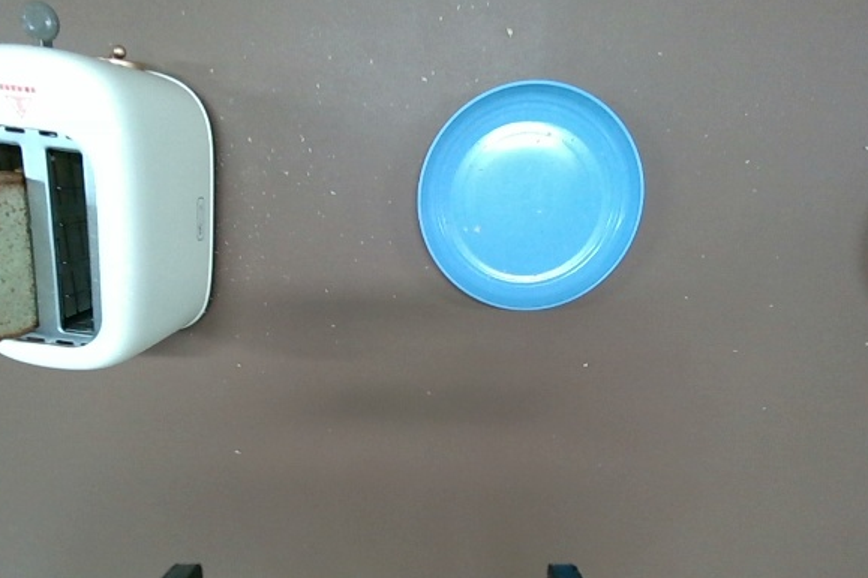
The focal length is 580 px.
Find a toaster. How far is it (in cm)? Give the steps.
Location: (107, 137)
Opposite edges: (73, 53), (84, 367)
Size in the image = √((84 - 73)² + (367 - 53)²) = 314 px
Real size ≈ 21.5 cm
Distance = focal length · real size / size in the image = 580 · 21.5 / 314 = 39.7 cm
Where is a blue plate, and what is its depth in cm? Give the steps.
Location: (531, 181)
Opposite edges: (531, 81), (531, 309)
Size in the image = 309 - 81 = 228 px
Real size ≈ 19.7 cm
Distance = focal length · real size / size in the image = 580 · 19.7 / 228 = 50.1 cm
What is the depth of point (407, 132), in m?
0.523
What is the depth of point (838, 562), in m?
0.647
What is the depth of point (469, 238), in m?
0.543
